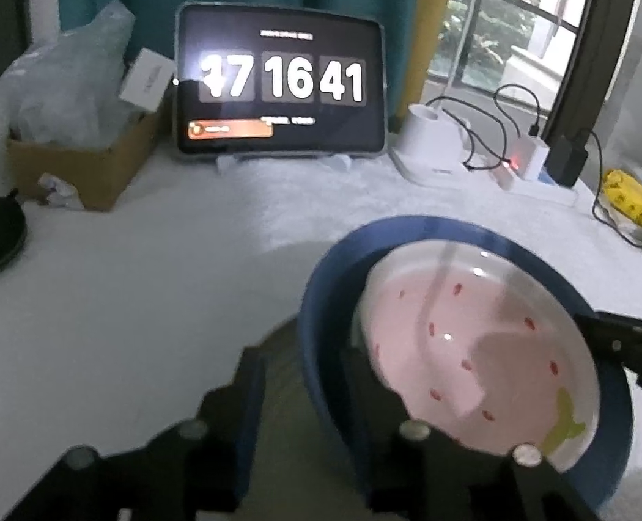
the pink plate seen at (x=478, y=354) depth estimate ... 187mm
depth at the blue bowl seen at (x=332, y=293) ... 155mm
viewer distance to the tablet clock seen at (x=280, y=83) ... 379mm
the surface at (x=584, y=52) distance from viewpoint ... 487mm
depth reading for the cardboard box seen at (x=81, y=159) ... 259mm
